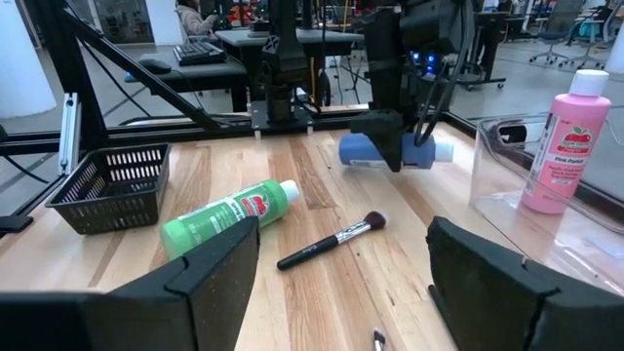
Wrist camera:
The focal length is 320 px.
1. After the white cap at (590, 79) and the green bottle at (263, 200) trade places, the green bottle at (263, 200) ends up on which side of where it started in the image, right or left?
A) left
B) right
B
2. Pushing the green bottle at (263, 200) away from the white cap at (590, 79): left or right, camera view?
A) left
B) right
A
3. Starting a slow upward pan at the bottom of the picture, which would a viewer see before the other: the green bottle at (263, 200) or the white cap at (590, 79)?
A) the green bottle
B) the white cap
A
